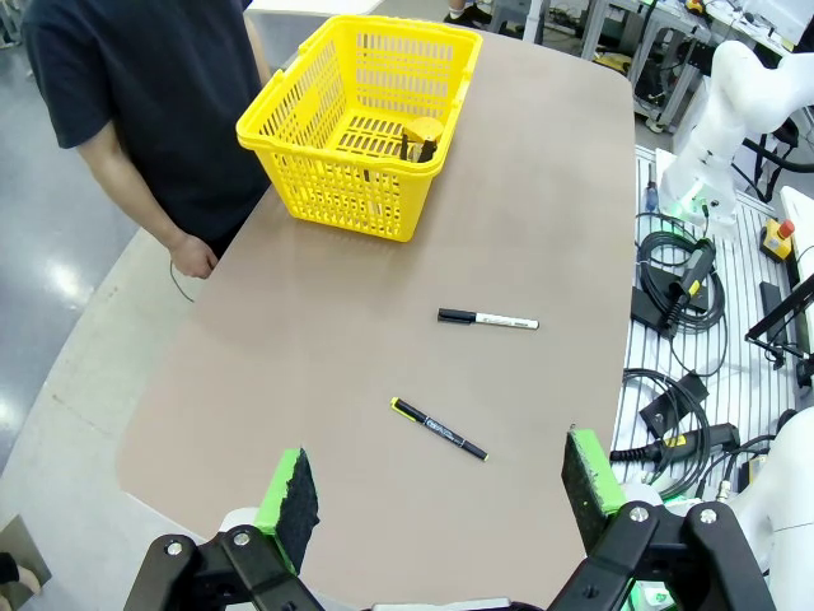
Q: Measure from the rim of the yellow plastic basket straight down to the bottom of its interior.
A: approximately 187 millimetres
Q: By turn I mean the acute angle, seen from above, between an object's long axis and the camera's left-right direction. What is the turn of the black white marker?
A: approximately 6 deg
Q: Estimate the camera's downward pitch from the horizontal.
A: approximately 61 deg
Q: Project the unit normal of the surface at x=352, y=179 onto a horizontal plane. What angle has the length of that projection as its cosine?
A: approximately 8 deg
